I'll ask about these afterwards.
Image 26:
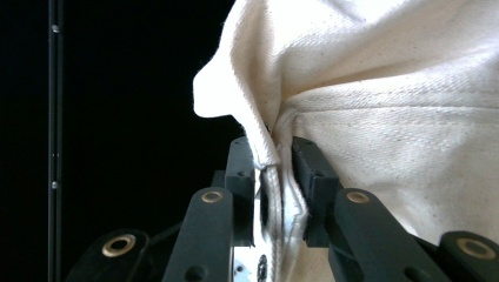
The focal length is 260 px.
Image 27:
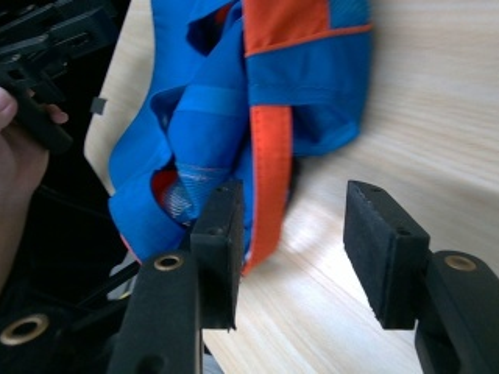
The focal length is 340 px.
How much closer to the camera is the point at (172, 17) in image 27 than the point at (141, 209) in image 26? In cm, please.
76
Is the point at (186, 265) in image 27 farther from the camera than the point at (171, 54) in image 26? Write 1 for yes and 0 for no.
0
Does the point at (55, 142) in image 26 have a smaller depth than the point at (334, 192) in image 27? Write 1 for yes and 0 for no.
0
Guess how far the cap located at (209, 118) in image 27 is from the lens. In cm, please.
17
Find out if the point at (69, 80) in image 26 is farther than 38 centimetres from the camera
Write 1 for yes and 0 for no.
1
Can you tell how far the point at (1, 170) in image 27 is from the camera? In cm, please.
29
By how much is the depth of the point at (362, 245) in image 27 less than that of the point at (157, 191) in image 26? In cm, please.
95
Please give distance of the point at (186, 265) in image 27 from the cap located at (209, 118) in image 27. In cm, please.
12
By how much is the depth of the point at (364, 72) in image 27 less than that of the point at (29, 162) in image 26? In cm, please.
70
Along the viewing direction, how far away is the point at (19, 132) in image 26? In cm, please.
81
